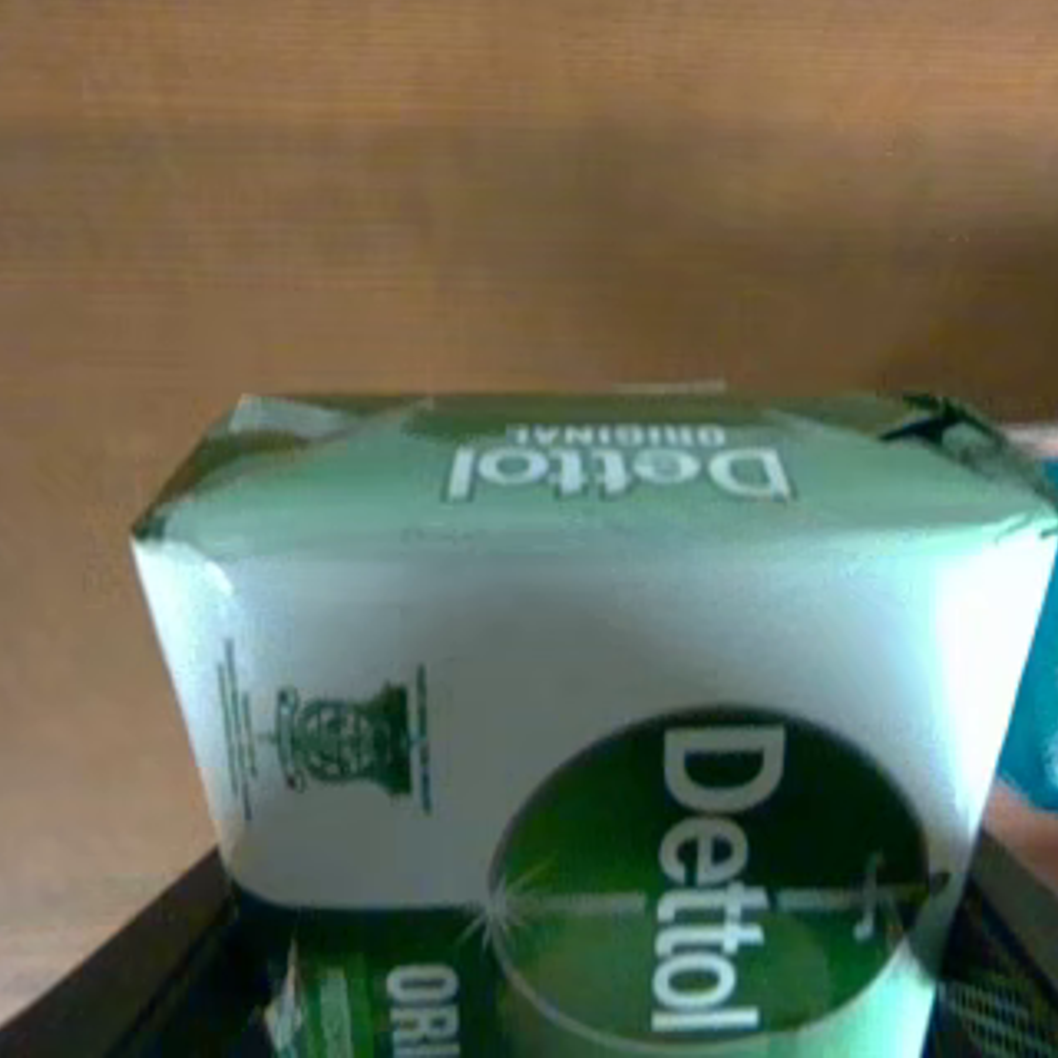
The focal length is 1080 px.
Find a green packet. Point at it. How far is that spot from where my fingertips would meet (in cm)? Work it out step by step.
Where the fingertips would meet: at (605, 845), depth ~ 9.5 cm
Green packet: at (593, 639), depth ~ 6.2 cm
Ahead = object depth - fingertip depth = 6.2 - 9.5 = -3.3 cm
Right of the fingertips ~ 0.0 cm
Down from the fingertips ~ -2.4 cm
Distance = sqrt(ahead**2 + right**2 + down**2) = sqrt((-3.3)**2 + 0.0**2 + (-2.4)**2) = 4.1 cm
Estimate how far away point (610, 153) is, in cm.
34.2
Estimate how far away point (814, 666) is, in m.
0.06
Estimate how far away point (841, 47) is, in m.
0.35
